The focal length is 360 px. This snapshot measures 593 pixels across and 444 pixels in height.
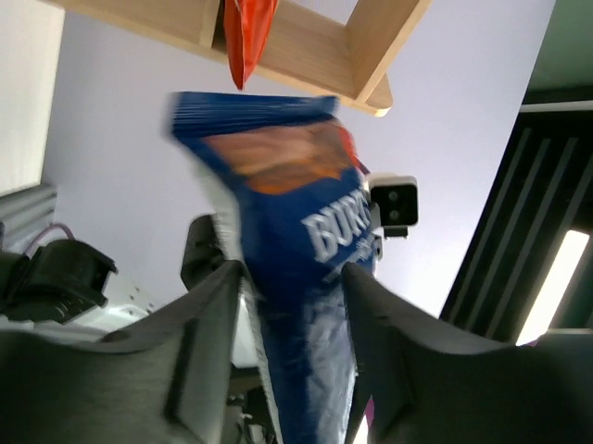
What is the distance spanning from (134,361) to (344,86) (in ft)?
1.65

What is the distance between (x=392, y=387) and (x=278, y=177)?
99 millimetres

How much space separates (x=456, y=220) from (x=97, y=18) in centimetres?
82.8

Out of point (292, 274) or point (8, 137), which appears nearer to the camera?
point (292, 274)

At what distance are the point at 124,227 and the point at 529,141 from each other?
93.74 inches

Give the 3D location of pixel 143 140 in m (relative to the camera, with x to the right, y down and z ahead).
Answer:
(-0.291, -0.161, 0.676)

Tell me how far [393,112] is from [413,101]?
0.175 ft

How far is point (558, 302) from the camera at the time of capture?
1.78 m

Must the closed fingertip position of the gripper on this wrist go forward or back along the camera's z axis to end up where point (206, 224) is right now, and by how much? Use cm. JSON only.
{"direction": "forward", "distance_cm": 24.3}

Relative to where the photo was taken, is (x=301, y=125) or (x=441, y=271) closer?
(x=301, y=125)

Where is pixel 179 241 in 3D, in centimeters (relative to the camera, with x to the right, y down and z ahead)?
(-24.5, 3.4, 74.6)

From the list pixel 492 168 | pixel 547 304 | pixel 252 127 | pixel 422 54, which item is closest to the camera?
pixel 252 127

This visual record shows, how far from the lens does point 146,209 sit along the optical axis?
71.2 centimetres

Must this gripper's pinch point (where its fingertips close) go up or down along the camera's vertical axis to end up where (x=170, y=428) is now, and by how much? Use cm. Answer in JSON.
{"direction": "down", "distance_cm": 2.1}

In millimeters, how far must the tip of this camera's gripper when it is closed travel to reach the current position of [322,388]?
51

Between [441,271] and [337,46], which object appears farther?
[441,271]

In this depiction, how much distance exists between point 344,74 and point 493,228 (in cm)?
214.3

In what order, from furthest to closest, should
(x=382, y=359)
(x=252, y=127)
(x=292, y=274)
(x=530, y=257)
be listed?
1. (x=530, y=257)
2. (x=252, y=127)
3. (x=292, y=274)
4. (x=382, y=359)

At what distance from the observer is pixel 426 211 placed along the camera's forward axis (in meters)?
0.87

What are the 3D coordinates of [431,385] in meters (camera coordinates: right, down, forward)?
(0.021, 0.025, 0.056)

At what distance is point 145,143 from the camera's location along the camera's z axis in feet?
2.23

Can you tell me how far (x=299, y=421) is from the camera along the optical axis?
0.501ft

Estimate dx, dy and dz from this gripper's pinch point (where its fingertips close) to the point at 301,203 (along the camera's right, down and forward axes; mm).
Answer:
(3, -28, 1)

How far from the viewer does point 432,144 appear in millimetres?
829

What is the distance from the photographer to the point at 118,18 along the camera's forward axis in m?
0.40

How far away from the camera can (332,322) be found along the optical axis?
0.501 ft

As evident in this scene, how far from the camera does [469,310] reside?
7.622 feet
